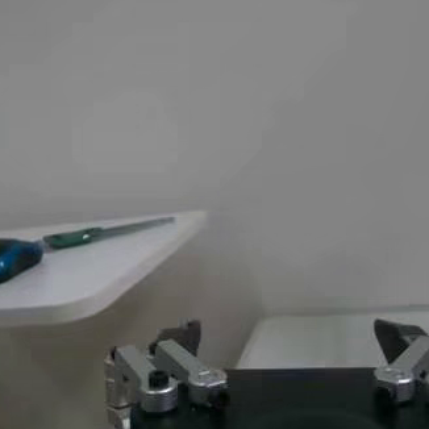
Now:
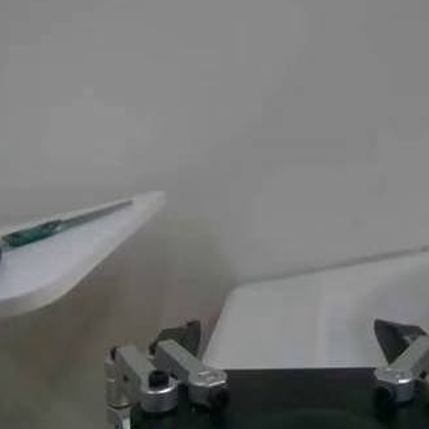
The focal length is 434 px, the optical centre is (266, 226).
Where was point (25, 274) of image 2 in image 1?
[66, 281]
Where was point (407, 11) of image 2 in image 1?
out of view
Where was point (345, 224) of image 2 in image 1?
[386, 268]
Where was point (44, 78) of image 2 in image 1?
[106, 88]
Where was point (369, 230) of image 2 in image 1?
[410, 278]
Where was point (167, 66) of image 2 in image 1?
[227, 89]
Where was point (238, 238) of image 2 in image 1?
[274, 269]
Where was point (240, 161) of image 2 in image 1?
[286, 191]
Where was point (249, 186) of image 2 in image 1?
[292, 217]
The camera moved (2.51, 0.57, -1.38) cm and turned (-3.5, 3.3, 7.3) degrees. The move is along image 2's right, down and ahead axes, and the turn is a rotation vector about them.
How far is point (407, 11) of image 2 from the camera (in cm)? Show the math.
Match in image 1: out of view, so can't triangulate
Depth by eye ~ 61.0 cm
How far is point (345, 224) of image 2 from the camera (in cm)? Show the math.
Match in image 1: (386, 268)
Lens distortion: small
With the camera's turn undone = (386, 268) rotated by (3.5, -3.3, -7.3) degrees = (362, 227)
Parallax in x = 362 - 345 = 17 px
Pixels from centre = 362 - 266 = 96 px
Depth = (focal length * move right - pixels from centre * move ahead) / parallax = (434 * 2.51 - 96 * (-1.38)) / 17 = (1089.34 - (-132.48)) / 17 = 1221.82 / 17 = 71.9 cm
